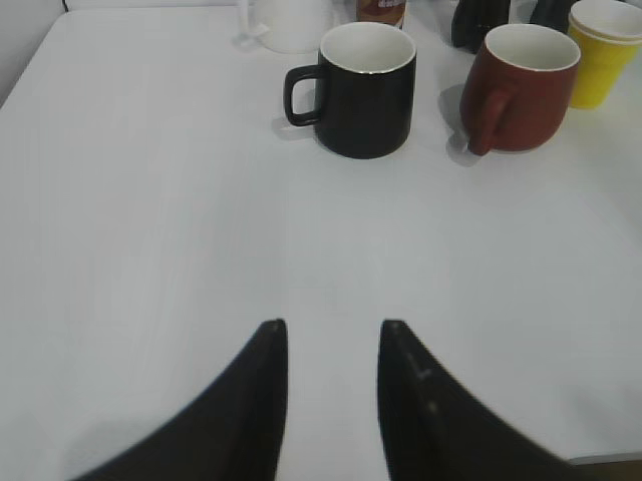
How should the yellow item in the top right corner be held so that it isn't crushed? With a light, gentle grip
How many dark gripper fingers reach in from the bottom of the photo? There are two gripper fingers.
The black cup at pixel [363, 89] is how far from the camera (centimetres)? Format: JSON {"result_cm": 38.6}
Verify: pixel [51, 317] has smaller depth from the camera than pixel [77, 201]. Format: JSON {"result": true}
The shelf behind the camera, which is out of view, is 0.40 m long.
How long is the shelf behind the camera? 0.40 m
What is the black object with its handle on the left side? Mug
